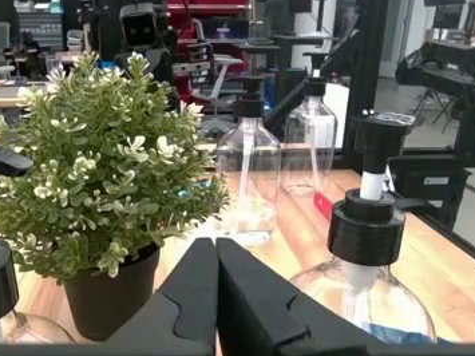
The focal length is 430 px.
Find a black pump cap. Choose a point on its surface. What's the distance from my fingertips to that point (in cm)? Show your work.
Where the fingertips would meet: pixel (217, 261), depth ≈ 11.0 cm
Black pump cap: pixel (383, 129), depth ≈ 17.3 cm
Forward = object depth - fingertip depth = 17.3 - 11.0 = 6.3 cm
Right of the fingertips ≈ 7.3 cm
Down from the fingertips ≈ -4.2 cm
Distance = √(forward² + right² + down²) = √(6.3² + 7.3² + (-4.2)²) = 10.5 cm
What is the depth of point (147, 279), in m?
0.326
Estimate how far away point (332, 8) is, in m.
4.081
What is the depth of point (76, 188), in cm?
25.3
